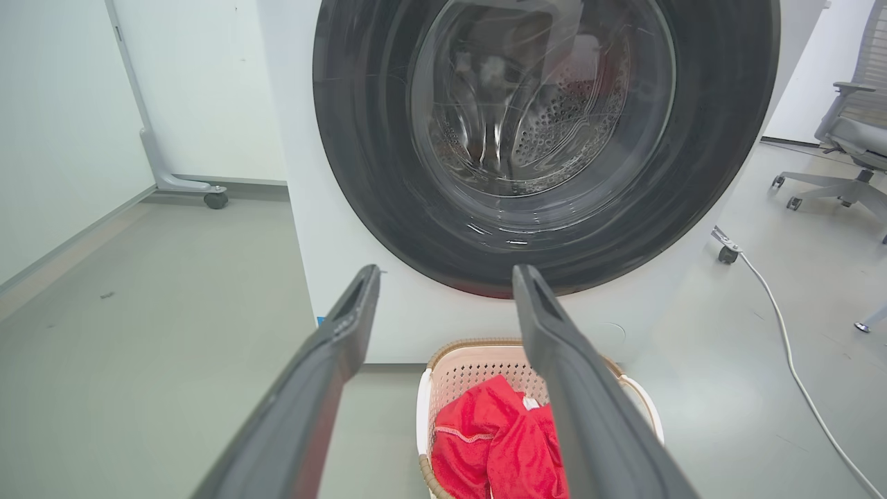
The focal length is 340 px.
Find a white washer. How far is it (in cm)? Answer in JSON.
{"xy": [626, 82], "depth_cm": 38.3}
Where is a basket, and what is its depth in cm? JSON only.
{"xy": [469, 361], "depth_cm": 53.5}
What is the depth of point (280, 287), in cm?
81.9
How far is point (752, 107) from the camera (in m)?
0.356
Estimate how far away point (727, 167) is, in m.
0.398
